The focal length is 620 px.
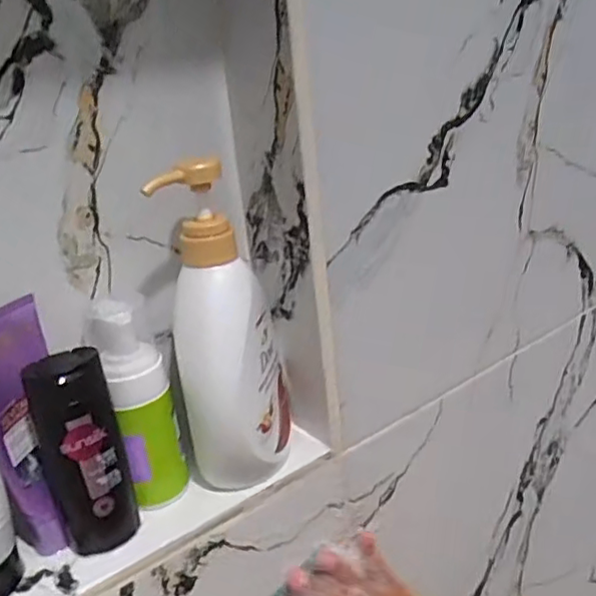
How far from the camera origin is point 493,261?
0.535 m

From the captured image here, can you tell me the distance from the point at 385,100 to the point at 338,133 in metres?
0.109

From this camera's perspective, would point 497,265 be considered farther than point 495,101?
Yes

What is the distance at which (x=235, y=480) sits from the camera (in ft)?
1.392

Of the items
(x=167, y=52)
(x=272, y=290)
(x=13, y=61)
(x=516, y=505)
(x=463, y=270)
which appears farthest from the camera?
(x=516, y=505)

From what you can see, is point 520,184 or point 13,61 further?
point 520,184

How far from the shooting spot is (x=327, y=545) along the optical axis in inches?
19.09

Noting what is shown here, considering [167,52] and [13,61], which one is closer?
[13,61]

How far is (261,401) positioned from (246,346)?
4.0 centimetres

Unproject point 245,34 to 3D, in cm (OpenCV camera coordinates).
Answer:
(-3.2, -16.2, 38.0)

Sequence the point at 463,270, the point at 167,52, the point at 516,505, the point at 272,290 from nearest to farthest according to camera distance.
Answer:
the point at 167,52 → the point at 272,290 → the point at 463,270 → the point at 516,505

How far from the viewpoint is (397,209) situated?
0.440 m

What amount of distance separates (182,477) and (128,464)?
5.2 cm

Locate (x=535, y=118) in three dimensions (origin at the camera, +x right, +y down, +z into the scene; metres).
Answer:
(0.198, -0.150, 0.516)

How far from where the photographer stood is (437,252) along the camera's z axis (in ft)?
1.612

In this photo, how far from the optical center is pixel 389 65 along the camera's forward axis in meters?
0.590

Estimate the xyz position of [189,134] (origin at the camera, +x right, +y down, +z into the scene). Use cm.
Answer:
(-7.3, -11.0, 41.7)

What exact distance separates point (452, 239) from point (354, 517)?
0.235 metres

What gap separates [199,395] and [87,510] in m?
0.094

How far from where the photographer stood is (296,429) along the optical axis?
493 mm

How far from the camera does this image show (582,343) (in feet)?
2.182

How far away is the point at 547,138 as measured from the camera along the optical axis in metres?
0.539

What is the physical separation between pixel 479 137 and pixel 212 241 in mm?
229
